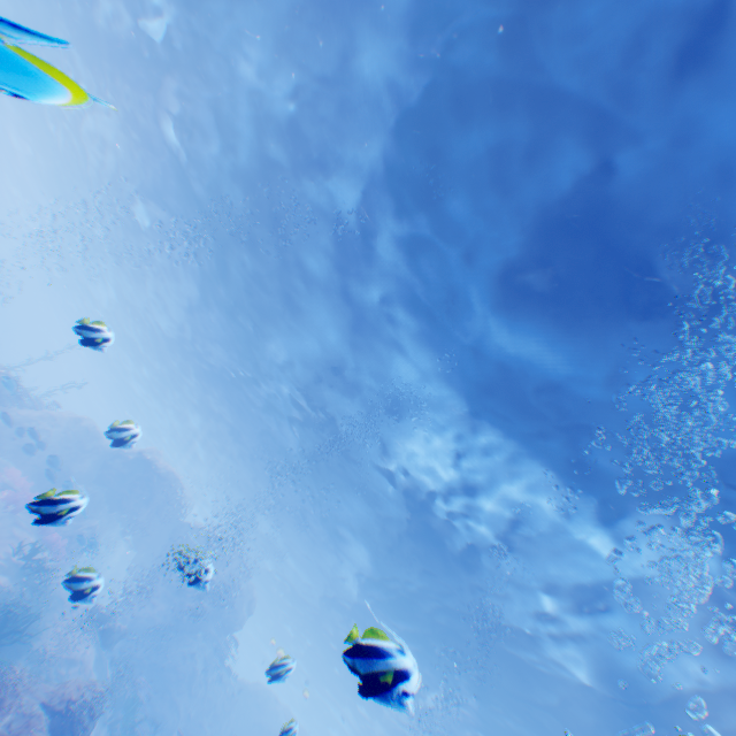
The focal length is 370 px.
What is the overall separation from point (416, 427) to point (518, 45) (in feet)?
34.7

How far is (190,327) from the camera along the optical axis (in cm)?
2378

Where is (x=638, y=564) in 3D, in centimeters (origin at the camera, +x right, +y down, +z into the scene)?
(722, 523, 981)

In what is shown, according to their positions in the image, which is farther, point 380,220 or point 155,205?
point 155,205

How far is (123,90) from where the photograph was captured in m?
17.9

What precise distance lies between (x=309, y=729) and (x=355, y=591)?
46383 mm

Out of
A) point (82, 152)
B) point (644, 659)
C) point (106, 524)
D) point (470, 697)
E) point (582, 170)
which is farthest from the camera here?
point (82, 152)

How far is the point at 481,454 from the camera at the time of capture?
11930 mm

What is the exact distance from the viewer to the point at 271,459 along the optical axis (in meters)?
23.3

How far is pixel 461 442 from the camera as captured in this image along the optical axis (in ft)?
40.3

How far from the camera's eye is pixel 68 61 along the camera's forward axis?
20609 mm

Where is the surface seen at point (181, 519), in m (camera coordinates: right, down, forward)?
(-13.10, 10.60, 25.80)

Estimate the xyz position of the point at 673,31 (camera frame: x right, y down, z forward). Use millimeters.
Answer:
(4917, -5417, 5926)

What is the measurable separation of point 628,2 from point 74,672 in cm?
2330

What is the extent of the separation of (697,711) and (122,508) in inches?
1081

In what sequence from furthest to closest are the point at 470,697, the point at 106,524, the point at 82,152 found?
the point at 82,152
the point at 106,524
the point at 470,697

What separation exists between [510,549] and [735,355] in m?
8.91

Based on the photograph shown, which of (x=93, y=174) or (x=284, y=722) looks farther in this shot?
(x=93, y=174)

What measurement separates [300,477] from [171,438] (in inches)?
938

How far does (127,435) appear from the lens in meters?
7.56

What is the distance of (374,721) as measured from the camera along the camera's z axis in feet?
99.3

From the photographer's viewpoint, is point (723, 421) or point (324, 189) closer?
point (723, 421)

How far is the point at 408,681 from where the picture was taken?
2.78 meters
